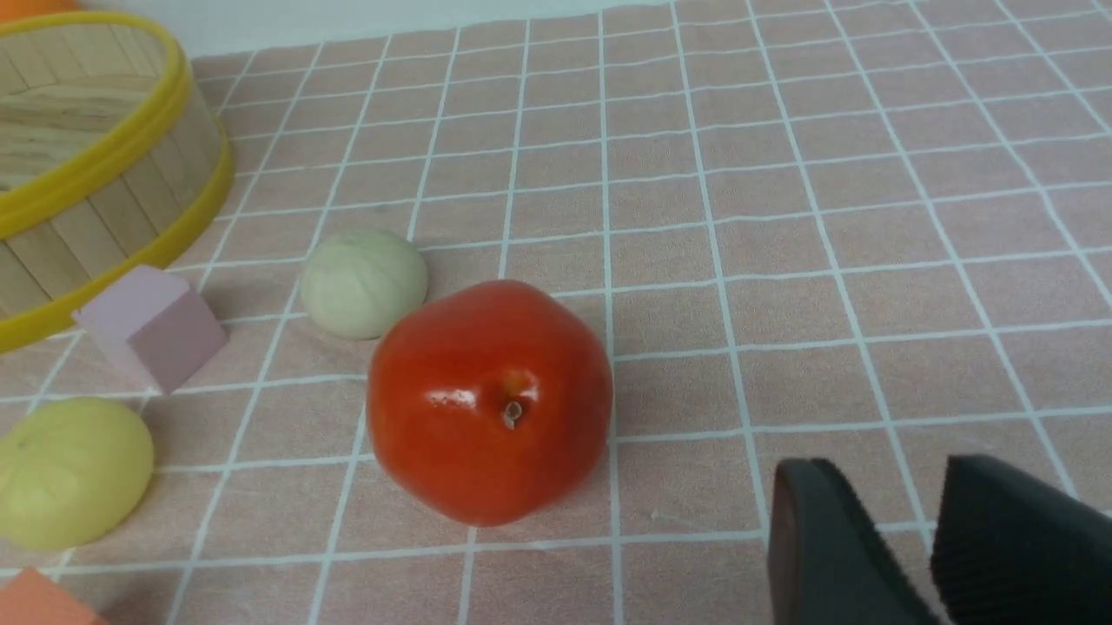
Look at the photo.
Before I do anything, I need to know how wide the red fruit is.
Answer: 7.8 cm.
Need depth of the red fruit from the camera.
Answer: 22.7 cm.
